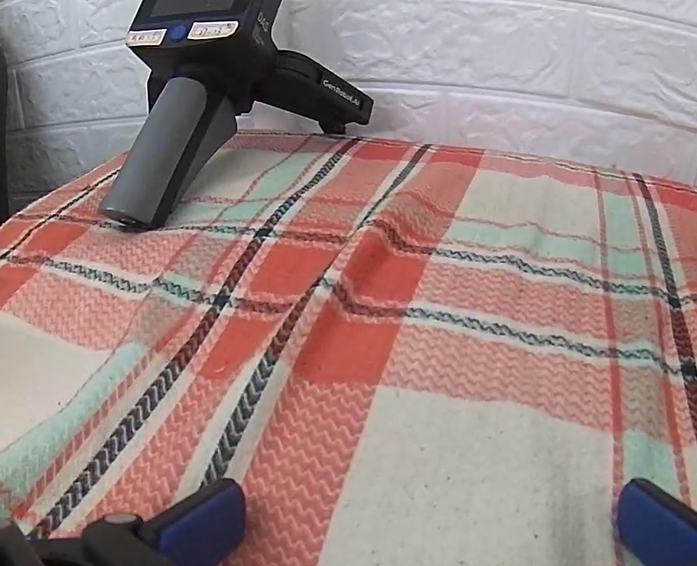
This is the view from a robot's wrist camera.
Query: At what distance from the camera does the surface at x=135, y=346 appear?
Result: 0.206 meters
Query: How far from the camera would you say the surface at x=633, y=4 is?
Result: 0.326 meters
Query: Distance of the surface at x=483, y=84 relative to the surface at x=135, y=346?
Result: 0.304 meters
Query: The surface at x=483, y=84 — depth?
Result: 0.390 meters
